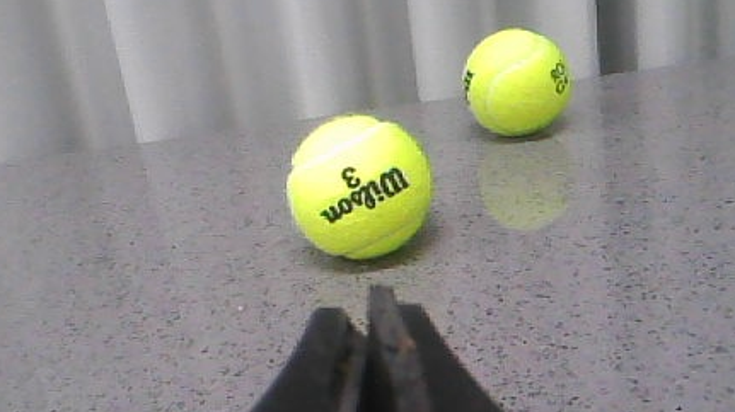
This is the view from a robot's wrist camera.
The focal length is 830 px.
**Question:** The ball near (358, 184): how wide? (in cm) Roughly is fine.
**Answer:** approximately 6 cm

